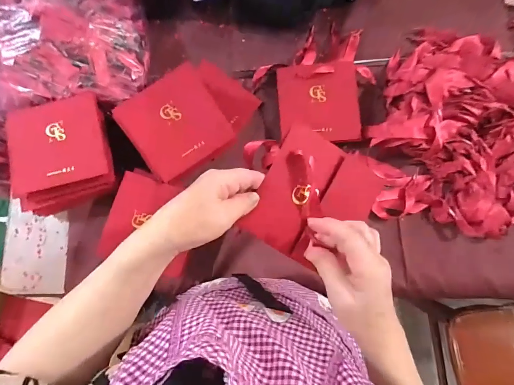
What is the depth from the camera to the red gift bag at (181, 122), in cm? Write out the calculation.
Opposite edges: (134, 147), (212, 96)
Actual size parallel to the image plane ≈ 15.2 cm
Apparent size = √((212 - 134)² + (147 - 96)²) = 93 px
Focal length ≈ 300 px
Distance = focal length × actual size / apparent size = 300 × 15.2 / 93 = 49.0 cm
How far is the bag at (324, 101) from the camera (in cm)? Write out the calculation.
Opposite edges: (278, 101), (358, 101)
Actual size parallel to the image plane ≈ 14.6 cm
Apparent size = 358 - 278 = 80 px
Distance = focal length × actual size / apparent size = 300 × 14.6 / 80 = 54.8 cm
